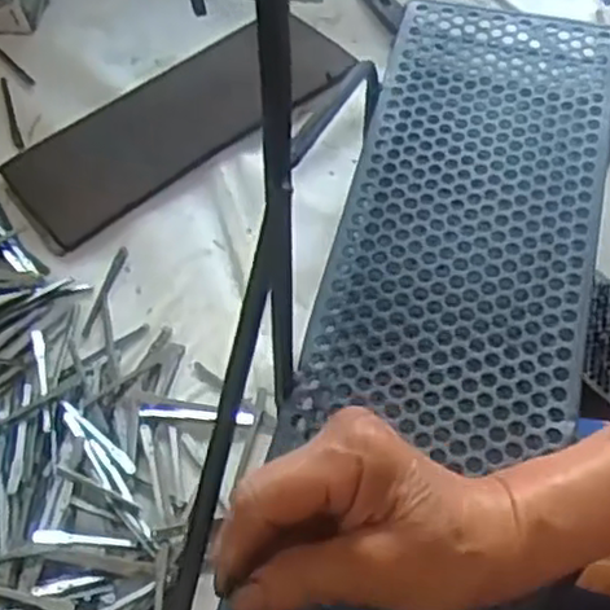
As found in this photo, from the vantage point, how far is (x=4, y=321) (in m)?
0.538

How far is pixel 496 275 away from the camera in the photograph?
47.3cm

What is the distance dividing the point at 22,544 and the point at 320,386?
17.2 cm

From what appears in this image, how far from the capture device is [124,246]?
0.565 metres

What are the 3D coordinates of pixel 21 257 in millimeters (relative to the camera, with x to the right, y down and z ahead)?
(-183, -31, 562)

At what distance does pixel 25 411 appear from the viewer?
496 millimetres

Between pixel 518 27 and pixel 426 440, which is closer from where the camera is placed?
pixel 426 440

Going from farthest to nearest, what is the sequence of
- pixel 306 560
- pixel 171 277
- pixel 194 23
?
pixel 194 23, pixel 171 277, pixel 306 560

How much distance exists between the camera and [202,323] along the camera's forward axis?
0.537m

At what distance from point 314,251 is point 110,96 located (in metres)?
0.199

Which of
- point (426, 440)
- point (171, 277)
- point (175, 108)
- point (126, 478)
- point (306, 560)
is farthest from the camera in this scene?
point (175, 108)

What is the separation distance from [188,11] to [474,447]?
1.464 ft

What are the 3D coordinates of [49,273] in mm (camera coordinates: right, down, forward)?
(-162, -20, 555)

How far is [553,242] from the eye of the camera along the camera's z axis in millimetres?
482

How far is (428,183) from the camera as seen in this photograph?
509 mm

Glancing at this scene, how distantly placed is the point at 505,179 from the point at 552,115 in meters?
0.064

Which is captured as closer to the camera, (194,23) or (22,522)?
(22,522)

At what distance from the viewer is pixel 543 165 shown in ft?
1.678

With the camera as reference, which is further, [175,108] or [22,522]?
[175,108]

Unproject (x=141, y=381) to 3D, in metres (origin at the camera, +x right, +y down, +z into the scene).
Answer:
(-0.096, 0.045, 0.512)

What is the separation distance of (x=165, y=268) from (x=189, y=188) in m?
0.066

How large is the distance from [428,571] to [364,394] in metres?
0.141

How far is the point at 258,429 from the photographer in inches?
19.68
